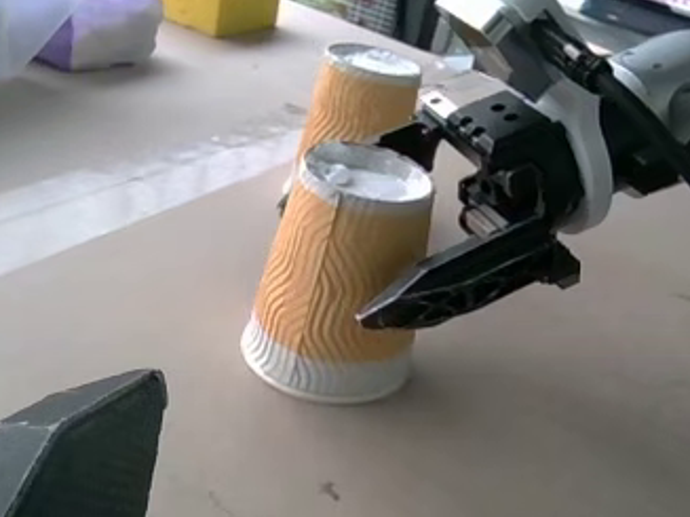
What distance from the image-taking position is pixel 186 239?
1.337ft

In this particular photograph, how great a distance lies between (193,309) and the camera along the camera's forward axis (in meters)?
0.355

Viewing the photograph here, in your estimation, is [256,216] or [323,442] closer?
[323,442]

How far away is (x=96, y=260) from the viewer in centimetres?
37.1

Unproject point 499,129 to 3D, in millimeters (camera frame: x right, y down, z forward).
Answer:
(56, -47, 310)

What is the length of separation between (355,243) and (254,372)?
68 millimetres

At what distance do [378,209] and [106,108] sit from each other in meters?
0.293

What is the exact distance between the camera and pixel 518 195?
0.308m

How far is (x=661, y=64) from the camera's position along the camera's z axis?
329mm

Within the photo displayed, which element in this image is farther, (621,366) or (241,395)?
(621,366)

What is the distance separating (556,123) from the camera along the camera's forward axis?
30.8 cm

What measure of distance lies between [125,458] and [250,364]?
0.244 metres

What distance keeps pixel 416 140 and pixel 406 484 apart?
0.507 feet

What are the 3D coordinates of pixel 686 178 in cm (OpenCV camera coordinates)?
(12.8, -3.0, 31.3)

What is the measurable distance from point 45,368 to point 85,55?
32.6cm

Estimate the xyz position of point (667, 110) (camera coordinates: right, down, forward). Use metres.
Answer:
(0.125, -0.057, 0.325)

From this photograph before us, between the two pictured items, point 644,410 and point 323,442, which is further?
point 644,410

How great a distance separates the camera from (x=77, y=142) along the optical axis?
48.0cm

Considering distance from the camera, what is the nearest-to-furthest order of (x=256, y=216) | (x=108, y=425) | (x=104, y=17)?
(x=108, y=425) → (x=256, y=216) → (x=104, y=17)

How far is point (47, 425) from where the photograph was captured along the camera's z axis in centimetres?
7.4

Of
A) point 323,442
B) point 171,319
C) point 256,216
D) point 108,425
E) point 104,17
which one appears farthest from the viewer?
point 104,17

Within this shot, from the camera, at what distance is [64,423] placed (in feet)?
0.245

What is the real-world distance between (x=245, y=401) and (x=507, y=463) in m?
0.100
